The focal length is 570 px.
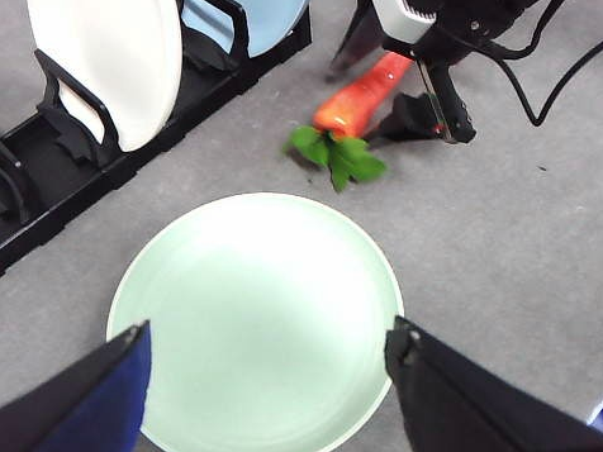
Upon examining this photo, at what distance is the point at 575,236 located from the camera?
430mm

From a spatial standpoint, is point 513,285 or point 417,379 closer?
point 417,379

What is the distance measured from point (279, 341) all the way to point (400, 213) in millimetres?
140

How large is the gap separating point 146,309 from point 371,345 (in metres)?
0.163

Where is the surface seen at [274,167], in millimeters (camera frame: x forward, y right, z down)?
(486, -23, -49)

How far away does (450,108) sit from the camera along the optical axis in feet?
1.316

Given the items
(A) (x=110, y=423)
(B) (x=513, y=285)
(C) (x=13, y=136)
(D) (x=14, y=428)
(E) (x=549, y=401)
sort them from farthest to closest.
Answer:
1. (C) (x=13, y=136)
2. (B) (x=513, y=285)
3. (E) (x=549, y=401)
4. (A) (x=110, y=423)
5. (D) (x=14, y=428)

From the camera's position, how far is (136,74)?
45.2cm

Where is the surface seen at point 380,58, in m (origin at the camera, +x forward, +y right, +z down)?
(0.542, 0.074, -0.157)

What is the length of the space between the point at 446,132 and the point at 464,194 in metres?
0.070

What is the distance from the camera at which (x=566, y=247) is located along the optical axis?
0.426 meters

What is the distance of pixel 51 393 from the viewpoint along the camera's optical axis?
0.305 feet

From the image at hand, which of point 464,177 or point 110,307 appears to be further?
point 464,177

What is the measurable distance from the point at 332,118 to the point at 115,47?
18.5 centimetres

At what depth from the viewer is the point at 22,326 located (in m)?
0.422

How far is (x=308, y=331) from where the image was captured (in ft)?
1.307

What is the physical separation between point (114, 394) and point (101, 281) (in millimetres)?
354

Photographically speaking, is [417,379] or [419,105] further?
[419,105]

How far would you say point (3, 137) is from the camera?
0.505m

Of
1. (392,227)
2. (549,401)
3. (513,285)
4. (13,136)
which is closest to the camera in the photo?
(549,401)

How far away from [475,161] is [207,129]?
0.761 feet

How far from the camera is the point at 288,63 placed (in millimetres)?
552

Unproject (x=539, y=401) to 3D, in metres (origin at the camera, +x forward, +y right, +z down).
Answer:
(0.094, 0.037, 0.028)
